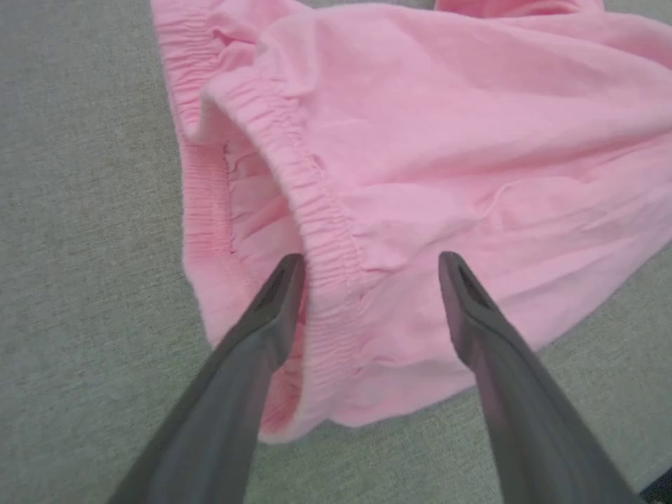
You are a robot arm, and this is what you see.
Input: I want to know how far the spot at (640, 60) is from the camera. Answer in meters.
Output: 0.175
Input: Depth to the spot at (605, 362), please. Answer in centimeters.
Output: 15.3
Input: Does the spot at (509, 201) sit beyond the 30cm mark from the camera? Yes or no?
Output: no
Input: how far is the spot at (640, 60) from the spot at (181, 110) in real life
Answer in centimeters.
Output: 24.1
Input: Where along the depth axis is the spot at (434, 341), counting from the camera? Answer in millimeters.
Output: 138
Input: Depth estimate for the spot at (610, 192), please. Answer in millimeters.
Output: 160
